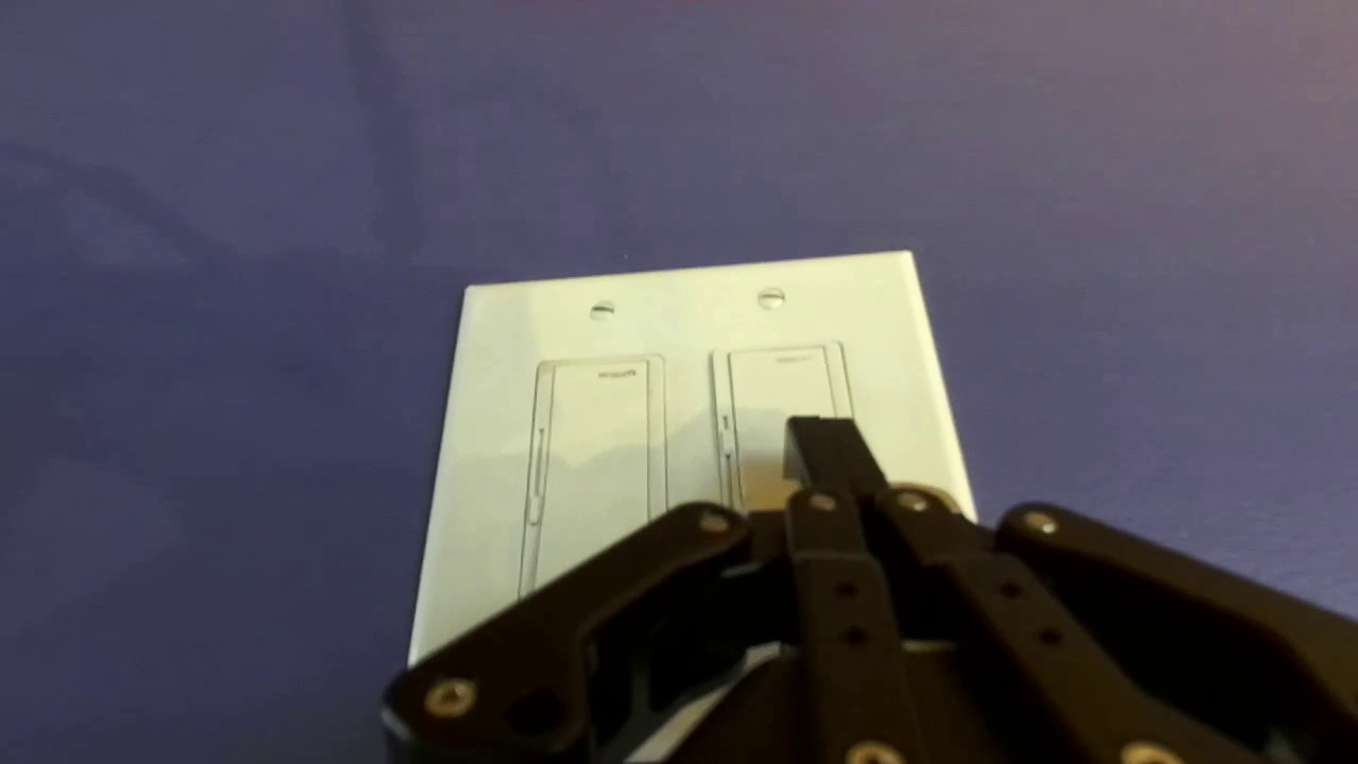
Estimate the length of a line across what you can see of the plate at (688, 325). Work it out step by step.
Real span ~ 13.3 cm
Opposite edges: (437, 476), (934, 343)
Span in the image = sqrt((934 - 437)**2 + (476 - 343)**2) = 514 px
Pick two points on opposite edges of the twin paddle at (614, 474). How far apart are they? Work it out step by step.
Real span ~ 3.4 cm
Opposite edges: (529, 471), (665, 476)
Span in the image = sqrt((665 - 529)**2 + (476 - 471)**2) = 136 px
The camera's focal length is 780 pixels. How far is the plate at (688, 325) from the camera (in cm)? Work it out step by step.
Distance = focal length * real span / span in the image = 780 * 13.3 / 514 = 20.2 cm
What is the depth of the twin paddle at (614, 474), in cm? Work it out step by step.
Distance = focal length * real span / span in the image = 780 * 3.4 / 136 = 19.5 cm
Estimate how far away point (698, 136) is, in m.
0.249
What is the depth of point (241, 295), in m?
0.229
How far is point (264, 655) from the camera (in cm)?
18.3
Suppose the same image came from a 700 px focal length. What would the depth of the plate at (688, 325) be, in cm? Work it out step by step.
Distance = focal length * real span / span in the image = 700 * 13.3 / 514 = 18.1 cm
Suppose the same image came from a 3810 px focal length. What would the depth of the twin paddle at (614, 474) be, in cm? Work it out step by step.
Distance = focal length * real span / span in the image = 3810 * 3.4 / 136 = 95.2 cm
